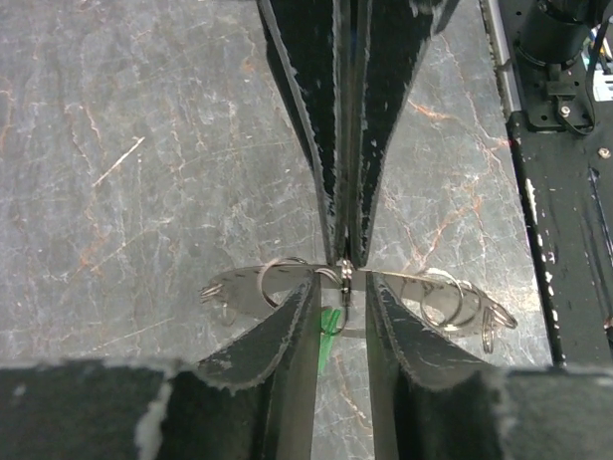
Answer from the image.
Do you think the point at column 357, row 181 or the point at column 299, row 236 is closer to the camera?
[A] the point at column 299, row 236
[B] the point at column 357, row 181
Answer: [B] the point at column 357, row 181
Estimate the camera's range to the point at column 403, row 159.
[A] 11.2 inches
[B] 16.1 inches
Answer: [B] 16.1 inches
distance from camera to the bench at column 69, row 188?
[A] 9.3 inches
[B] 17.5 inches
Answer: [B] 17.5 inches
Tell me if the point at column 511, row 308 is farther away than the point at column 216, row 249.
[A] Yes
[B] No
Answer: [B] No
I need the actual distance from the point at column 403, row 159 to the bench at column 69, row 188, not the on-screen one.
[A] 21.2 inches
[B] 12.9 inches
Answer: [B] 12.9 inches
From the point at column 403, row 187, how far is the point at column 357, row 181?
[A] 44.8 inches
[B] 87.7 inches
[C] 22.9 inches
[D] 11.7 inches
Answer: [D] 11.7 inches
